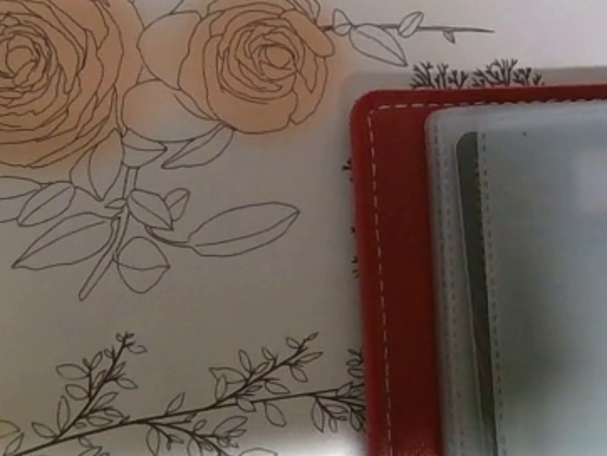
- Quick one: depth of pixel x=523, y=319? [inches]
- I'd say 4.7in.
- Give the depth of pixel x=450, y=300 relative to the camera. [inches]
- Maybe 4.7in.
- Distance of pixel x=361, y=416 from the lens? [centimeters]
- It's 12.4cm away.
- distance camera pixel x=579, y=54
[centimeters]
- I'd estimate 12.6cm.
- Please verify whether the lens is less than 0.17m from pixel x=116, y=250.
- Yes.
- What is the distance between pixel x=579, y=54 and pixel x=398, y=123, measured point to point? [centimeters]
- That's roughly 4.1cm.
